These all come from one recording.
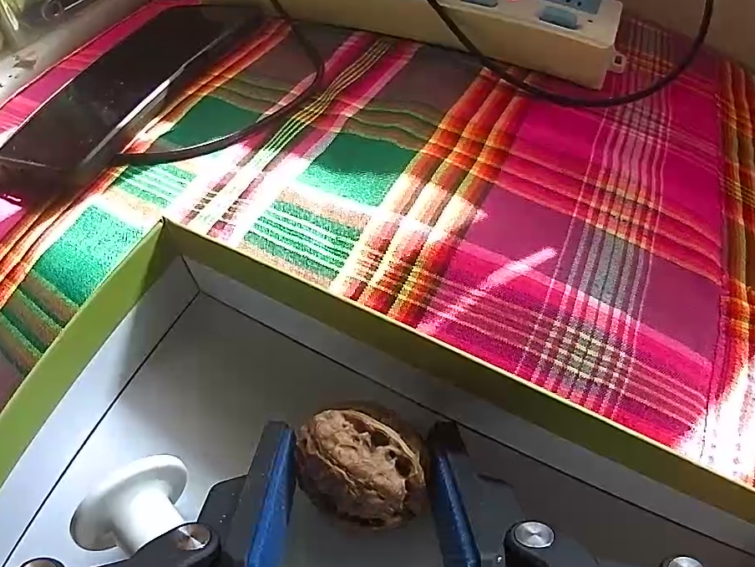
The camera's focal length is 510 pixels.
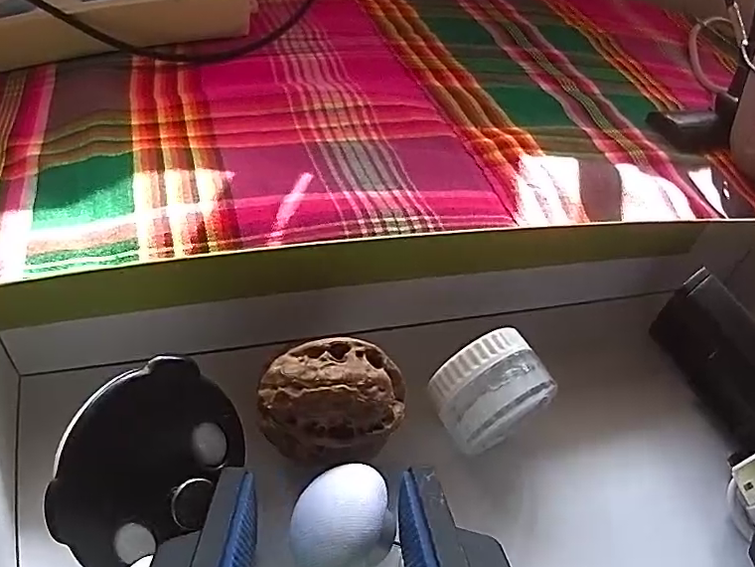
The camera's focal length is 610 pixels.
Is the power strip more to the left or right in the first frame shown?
right
